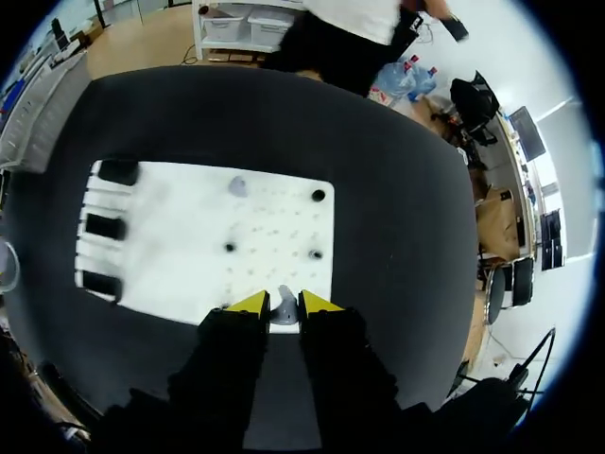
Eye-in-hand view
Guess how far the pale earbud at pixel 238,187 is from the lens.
Close to 15.7 centimeters.
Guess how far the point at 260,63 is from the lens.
Close to 115.5 centimeters.
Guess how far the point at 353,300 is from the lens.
Close to 19.8 centimeters.
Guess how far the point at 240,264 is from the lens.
Close to 17.6 centimeters.
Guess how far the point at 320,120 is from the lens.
Close to 23.2 centimeters.
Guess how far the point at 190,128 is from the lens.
Close to 19.5 centimeters.
